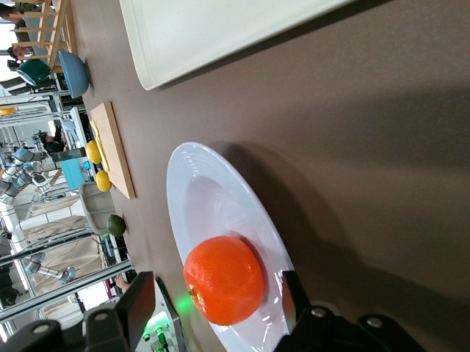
In this image, is the orange at <224, 279> less than 0.03 m from the tips of the fingers? (Y/N)
Answer: N
